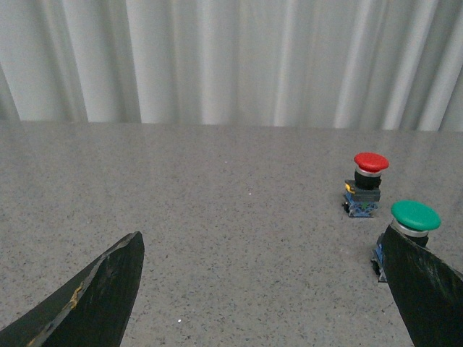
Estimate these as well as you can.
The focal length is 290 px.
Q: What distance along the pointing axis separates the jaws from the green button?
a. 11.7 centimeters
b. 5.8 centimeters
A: a
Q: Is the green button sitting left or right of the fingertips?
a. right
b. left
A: a
